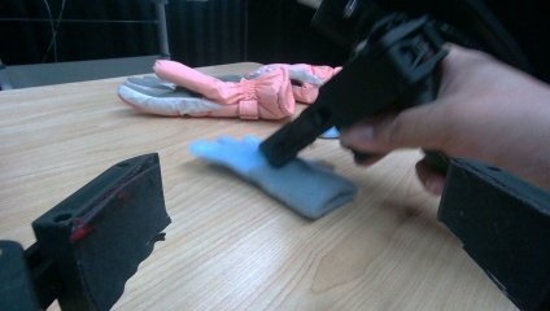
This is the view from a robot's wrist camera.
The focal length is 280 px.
farther object (the blue glove at pixel (x=298, y=185) | the spot at pixel (x=81, y=123)): spot at pixel (x=81, y=123)
farther object (the spot at pixel (x=119, y=220) | the spot at pixel (x=166, y=277)): spot at pixel (x=166, y=277)
farther object (the spot at pixel (x=81, y=215) | the spot at pixel (x=404, y=224)): spot at pixel (x=404, y=224)
farther object (the spot at pixel (x=483, y=150) | the spot at pixel (x=48, y=36)): spot at pixel (x=48, y=36)
distance between the spot at pixel (x=166, y=277) and the blue glove at pixel (x=298, y=185) (centimetres): 10.3
Euclidean distance the spot at pixel (x=81, y=123) to the spot at pixel (x=81, y=215) (centimetres): 30.0
